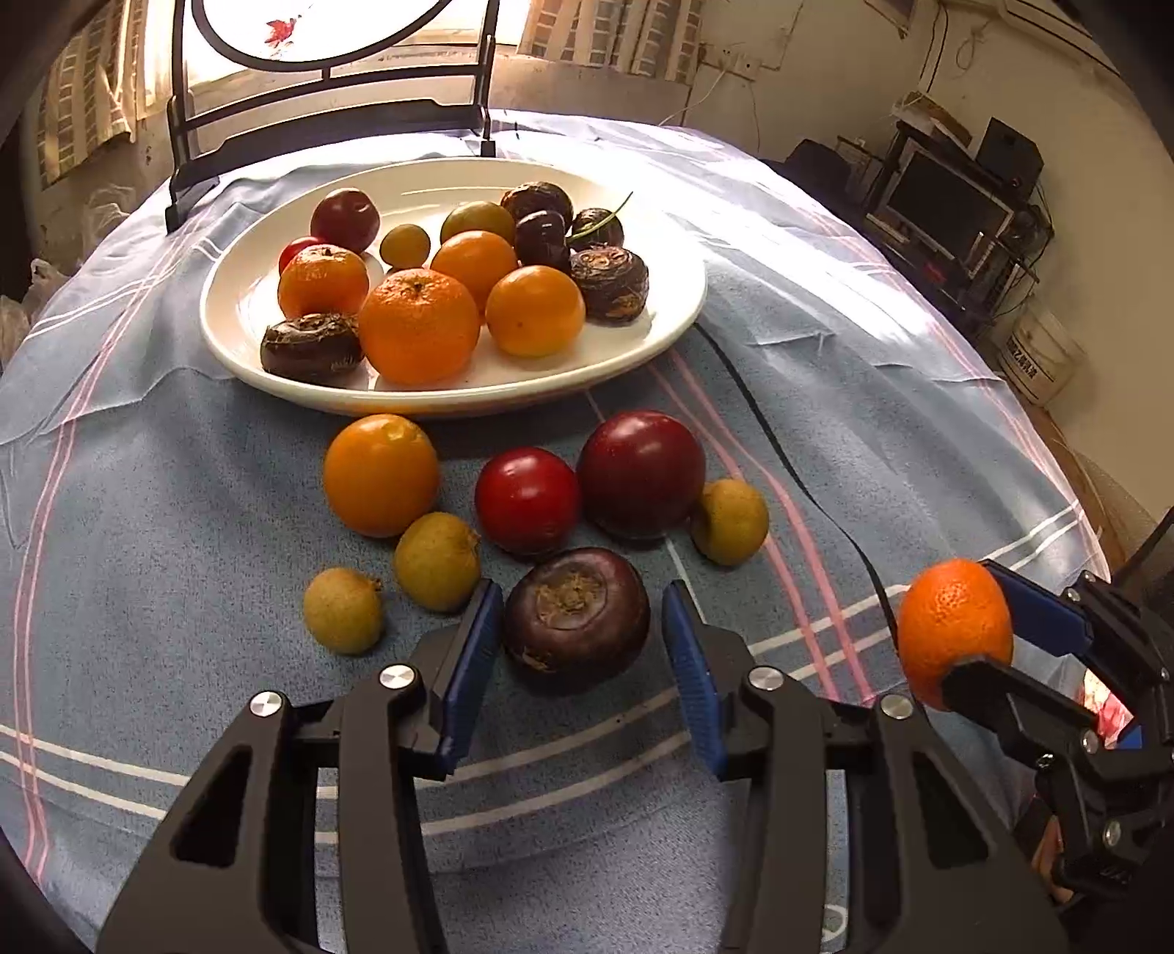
For someone standing behind the camera and looking the same way, is the white plate near (238, 303) to their right or left?
left
Moving the white plate near (238, 303) away from the photo's centre by pulling: which side is the puller on, right or left?
left
